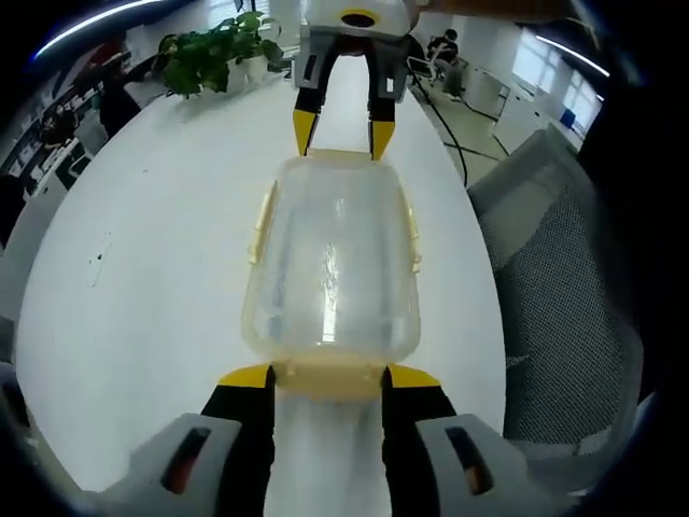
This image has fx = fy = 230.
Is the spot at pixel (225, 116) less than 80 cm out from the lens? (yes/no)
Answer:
Yes.
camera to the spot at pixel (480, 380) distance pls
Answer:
17.7 cm.
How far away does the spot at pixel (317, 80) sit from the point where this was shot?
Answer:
15.4 cm.
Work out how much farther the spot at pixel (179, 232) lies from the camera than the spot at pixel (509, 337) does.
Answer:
3.4 cm.
